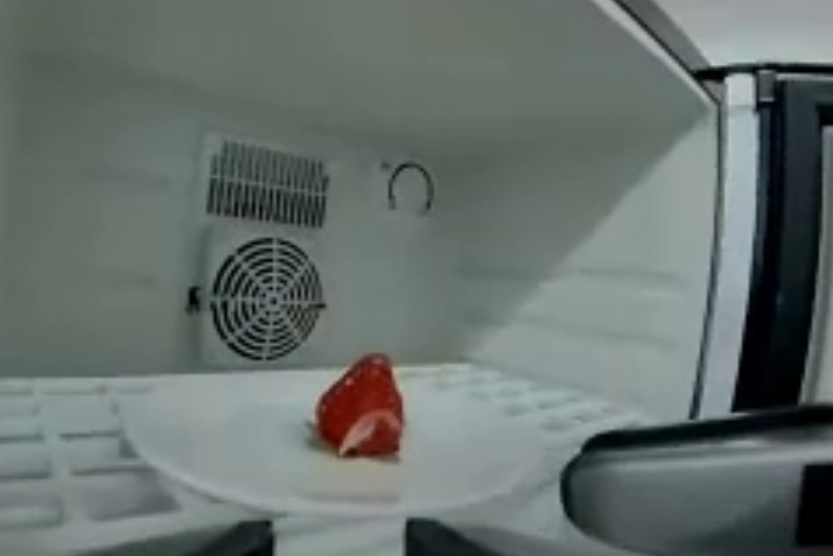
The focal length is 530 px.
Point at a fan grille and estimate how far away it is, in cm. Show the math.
Pixel: (267, 302)
Edges: (223, 341), (309, 255)
Size in pixels = √((309 − 223)² + (341 − 255)²) = 122 px
Actual size ≈ 8.0 cm
Distance from the camera = focal length × actual size / size in pixels = 530 × 8.0 / 122 = 34.8 cm
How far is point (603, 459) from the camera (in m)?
0.134
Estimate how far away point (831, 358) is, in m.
0.221
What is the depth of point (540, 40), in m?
0.219
